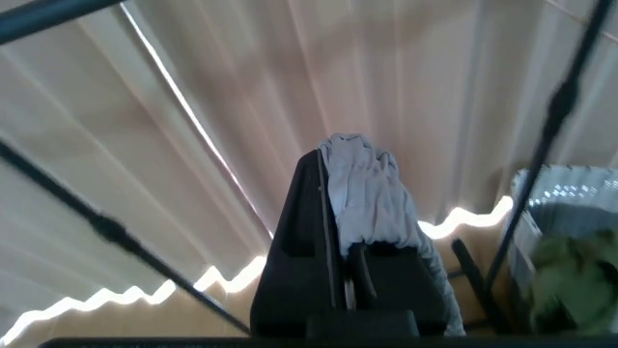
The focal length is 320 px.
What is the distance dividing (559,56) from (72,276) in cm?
173.2

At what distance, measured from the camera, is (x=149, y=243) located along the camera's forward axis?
1.063 metres

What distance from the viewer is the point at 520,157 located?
991 millimetres

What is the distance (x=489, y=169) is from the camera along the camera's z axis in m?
1.020

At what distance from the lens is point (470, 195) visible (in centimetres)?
111.2

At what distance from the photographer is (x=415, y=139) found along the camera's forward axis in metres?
0.902

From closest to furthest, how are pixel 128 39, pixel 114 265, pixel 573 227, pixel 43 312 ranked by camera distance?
pixel 128 39
pixel 573 227
pixel 114 265
pixel 43 312

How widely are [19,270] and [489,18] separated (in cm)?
164.0

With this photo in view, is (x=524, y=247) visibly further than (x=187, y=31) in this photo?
Yes

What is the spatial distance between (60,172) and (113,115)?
0.227 meters

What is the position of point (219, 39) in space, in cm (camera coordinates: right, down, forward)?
(-17.3, -25.9, 62.8)

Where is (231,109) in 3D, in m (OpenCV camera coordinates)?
(-0.177, -0.142, 0.743)

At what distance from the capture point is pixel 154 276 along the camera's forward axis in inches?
51.17

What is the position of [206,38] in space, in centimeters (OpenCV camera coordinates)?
(-19.9, -26.1, 62.7)

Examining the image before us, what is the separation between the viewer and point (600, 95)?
849 mm

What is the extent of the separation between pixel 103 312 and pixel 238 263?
673 mm

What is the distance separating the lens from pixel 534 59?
2.450 ft

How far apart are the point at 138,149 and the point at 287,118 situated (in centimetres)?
37.5

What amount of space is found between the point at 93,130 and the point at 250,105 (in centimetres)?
34.7

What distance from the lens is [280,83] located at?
68.4 centimetres

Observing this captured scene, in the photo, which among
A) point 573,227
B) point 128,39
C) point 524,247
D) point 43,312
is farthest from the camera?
point 43,312

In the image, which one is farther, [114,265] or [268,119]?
[114,265]

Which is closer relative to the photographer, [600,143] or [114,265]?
[600,143]
